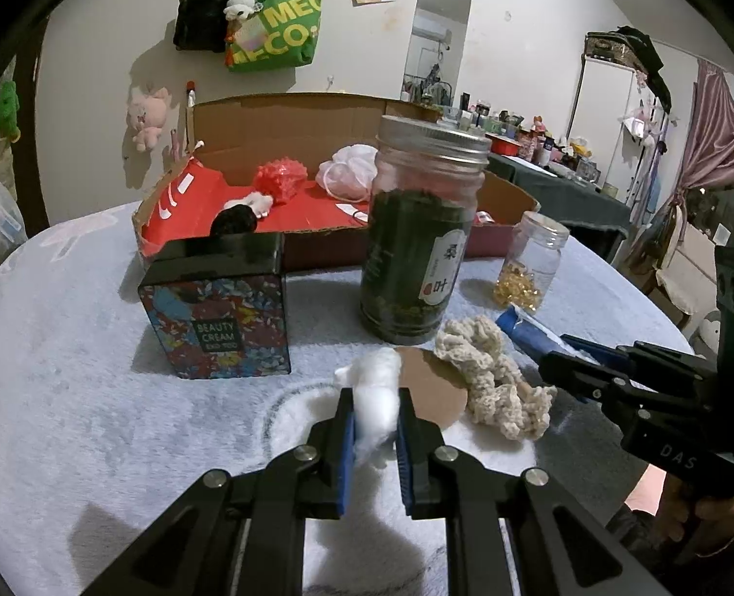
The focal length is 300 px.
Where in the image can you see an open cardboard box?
(324, 115)

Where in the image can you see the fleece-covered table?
(82, 421)

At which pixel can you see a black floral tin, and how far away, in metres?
(220, 304), 0.118 metres

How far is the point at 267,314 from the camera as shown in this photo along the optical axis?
0.128 meters

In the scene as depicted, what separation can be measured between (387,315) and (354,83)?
4.229 ft

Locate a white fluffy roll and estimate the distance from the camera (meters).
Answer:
(375, 392), 0.105 meters

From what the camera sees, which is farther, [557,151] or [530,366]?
[557,151]

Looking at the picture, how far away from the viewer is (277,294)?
122 millimetres

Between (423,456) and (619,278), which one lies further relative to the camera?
(619,278)

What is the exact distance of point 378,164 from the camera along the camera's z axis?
13.9 cm

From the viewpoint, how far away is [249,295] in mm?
119

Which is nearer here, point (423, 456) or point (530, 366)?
point (423, 456)

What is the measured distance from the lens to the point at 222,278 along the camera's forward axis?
112 millimetres

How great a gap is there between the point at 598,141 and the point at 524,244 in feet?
6.588

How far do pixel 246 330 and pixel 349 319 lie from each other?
0.077 m

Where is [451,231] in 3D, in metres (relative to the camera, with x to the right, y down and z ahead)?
(0.041, -0.032, 0.139)

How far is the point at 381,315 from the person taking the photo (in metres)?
0.174

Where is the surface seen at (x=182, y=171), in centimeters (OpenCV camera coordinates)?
(-21.0, -14.9, 27.1)

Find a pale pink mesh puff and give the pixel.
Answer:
(349, 171)

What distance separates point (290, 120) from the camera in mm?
362

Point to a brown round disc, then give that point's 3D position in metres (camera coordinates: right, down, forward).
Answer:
(432, 387), at (0.033, 0.045, 0.142)

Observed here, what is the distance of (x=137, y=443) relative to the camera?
10.2 cm

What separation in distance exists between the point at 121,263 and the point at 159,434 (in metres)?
0.201
